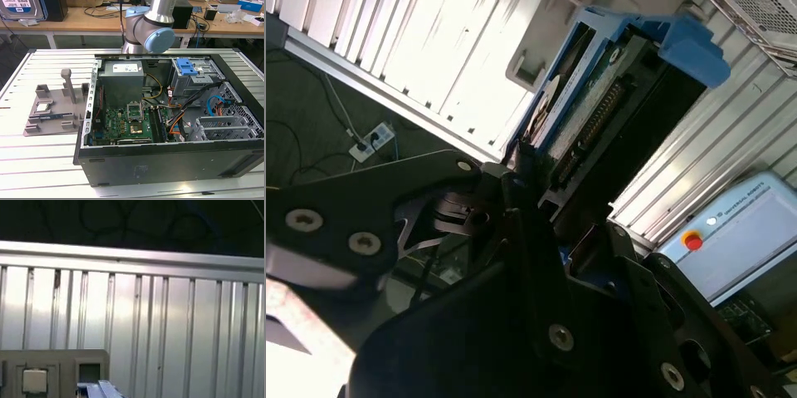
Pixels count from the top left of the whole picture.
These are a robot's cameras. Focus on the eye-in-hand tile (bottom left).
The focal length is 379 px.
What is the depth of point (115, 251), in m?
0.557
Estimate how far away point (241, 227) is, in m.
1.404
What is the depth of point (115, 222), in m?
1.404
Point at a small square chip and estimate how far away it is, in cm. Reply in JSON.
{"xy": [34, 380], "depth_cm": 53.2}
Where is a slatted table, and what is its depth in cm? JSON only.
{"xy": [237, 392], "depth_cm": 55.5}
